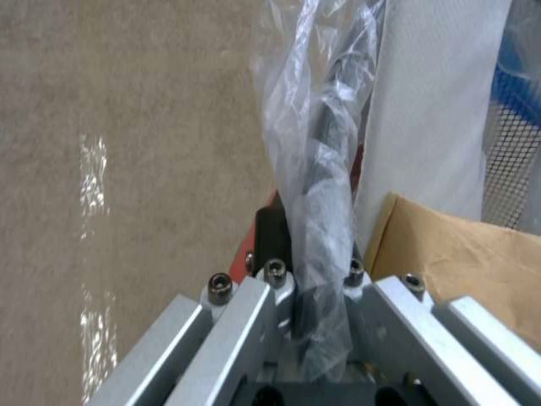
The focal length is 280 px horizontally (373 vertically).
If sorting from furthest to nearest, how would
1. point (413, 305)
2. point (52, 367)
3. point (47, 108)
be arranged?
point (47, 108) > point (52, 367) > point (413, 305)

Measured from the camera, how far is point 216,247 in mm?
460

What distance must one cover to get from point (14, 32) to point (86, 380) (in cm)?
48.5

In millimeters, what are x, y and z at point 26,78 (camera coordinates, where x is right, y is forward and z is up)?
(-420, 474, 161)

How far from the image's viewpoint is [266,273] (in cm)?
9.7

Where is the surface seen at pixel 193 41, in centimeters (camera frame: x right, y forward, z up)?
(-16.8, 60.8, 26.7)

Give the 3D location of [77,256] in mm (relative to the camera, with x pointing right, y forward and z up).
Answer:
(-279, 399, -59)

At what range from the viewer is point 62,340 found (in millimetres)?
360

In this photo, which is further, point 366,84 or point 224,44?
point 224,44

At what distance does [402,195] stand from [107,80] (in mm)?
565

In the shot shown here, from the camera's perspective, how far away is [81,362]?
35.7 cm

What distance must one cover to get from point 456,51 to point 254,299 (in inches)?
4.09

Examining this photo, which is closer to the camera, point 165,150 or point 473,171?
point 473,171

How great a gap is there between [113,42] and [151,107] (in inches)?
5.66

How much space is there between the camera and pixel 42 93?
47.3 cm

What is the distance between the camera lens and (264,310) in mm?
81

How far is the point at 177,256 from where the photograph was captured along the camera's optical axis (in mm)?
438

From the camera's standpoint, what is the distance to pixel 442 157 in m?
0.120

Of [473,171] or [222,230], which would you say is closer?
[473,171]

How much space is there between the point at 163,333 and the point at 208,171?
0.444 metres

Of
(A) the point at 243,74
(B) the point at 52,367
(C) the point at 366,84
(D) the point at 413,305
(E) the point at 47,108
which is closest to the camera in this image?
(D) the point at 413,305

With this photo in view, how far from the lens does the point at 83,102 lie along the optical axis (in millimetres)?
486

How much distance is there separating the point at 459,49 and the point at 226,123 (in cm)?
47.8
